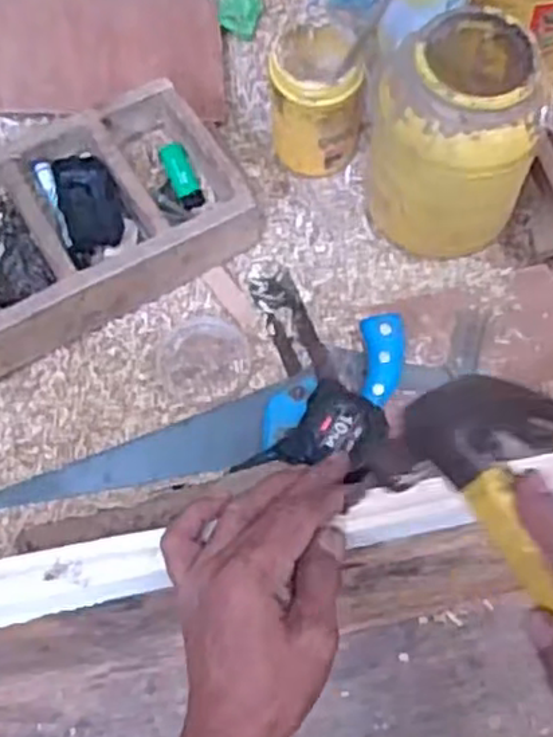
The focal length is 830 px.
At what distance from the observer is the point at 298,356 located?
0.816 metres

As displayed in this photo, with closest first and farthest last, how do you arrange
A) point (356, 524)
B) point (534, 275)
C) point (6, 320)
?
point (356, 524)
point (6, 320)
point (534, 275)

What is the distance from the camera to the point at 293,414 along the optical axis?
0.766m

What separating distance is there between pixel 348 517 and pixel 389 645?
0.817 ft

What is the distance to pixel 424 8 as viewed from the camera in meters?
0.754

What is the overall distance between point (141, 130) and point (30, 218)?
15.4cm

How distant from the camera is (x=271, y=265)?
0.855 m

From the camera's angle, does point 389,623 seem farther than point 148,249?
No

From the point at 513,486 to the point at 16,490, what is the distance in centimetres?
53.2

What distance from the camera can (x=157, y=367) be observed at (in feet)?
2.682

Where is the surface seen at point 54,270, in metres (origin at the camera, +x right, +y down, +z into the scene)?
(-0.204, -0.090, 0.770)

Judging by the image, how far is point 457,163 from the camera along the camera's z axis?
2.289 feet

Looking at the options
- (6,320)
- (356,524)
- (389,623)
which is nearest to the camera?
(356,524)

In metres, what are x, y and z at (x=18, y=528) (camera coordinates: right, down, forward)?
(-0.232, 0.144, 0.750)

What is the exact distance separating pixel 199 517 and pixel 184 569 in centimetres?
3.0

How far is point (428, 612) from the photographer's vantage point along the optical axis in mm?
671

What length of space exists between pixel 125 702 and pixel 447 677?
0.861 ft

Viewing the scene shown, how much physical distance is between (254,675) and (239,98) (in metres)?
0.704

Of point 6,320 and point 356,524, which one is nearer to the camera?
point 356,524

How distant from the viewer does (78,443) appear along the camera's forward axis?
786mm

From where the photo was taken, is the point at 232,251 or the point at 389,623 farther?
the point at 232,251

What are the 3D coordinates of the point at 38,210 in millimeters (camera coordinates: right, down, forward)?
(-224, -149, 792)

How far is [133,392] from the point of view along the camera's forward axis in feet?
2.653
